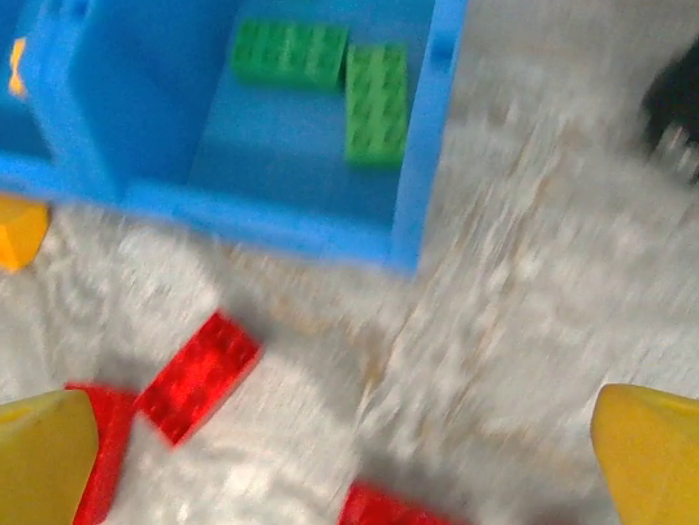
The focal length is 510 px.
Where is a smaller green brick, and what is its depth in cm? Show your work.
Location: (377, 68)
Edges: (376, 46), (376, 165)
Size in pixels = 165 - 46 = 119 px
Physical size ≈ 6.6 cm
Depth = focal length * physical size / size in pixels = 510 * 6.6 / 119 = 28.3 cm
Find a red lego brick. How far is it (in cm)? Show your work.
Location: (209, 367)
Edges: (156, 424), (242, 331)
Size in pixels = sqrt((242 - 156)^2 + (424 - 331)^2) = 127 px
Physical size ≈ 6.1 cm
Depth = focal length * physical size / size in pixels = 510 * 6.1 / 127 = 24.5 cm
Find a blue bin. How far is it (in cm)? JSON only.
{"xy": [127, 0], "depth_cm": 21.5}
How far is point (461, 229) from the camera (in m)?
0.268
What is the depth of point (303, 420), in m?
0.256
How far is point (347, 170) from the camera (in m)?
0.280
